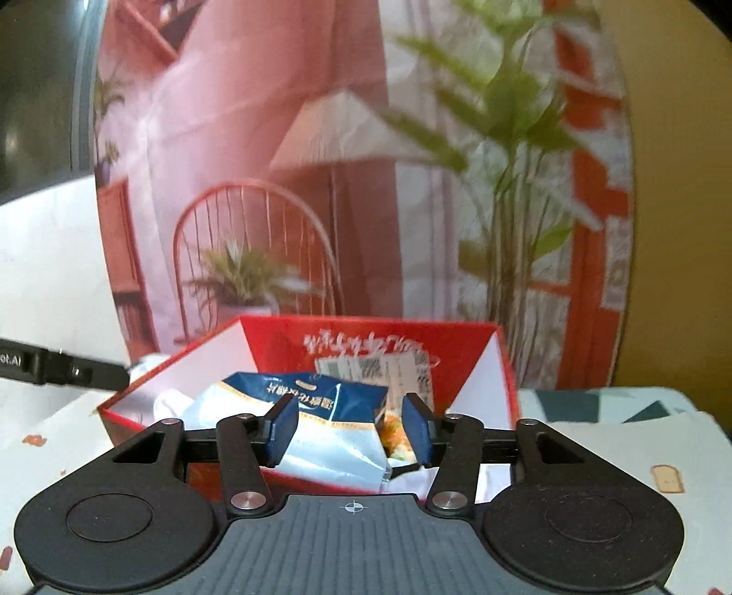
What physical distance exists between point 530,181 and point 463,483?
1.679 ft

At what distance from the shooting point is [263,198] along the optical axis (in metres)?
0.596

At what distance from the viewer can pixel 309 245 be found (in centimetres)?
59.9

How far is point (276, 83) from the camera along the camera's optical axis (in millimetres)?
504

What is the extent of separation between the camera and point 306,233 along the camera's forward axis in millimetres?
592

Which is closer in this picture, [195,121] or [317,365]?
[317,365]

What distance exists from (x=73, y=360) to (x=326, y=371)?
0.913ft

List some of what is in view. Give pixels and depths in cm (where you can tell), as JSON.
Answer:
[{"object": "red cardboard box", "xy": [284, 333], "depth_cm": 40.3}, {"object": "orange patterned packet", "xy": [395, 434]}]

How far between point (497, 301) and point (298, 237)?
1.187ft

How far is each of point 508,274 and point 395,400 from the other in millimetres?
285

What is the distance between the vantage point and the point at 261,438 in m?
0.091

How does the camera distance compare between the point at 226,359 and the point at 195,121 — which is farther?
the point at 195,121

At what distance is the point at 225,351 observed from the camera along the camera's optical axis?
1.259 feet

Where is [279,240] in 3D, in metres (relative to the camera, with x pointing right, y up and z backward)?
(-0.129, 0.145, -0.615)

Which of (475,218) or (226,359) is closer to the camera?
(226,359)

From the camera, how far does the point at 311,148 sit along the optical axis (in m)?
0.534

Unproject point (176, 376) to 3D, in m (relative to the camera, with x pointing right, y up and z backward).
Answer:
(-0.173, -0.057, -0.310)

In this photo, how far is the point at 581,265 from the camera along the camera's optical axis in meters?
0.446
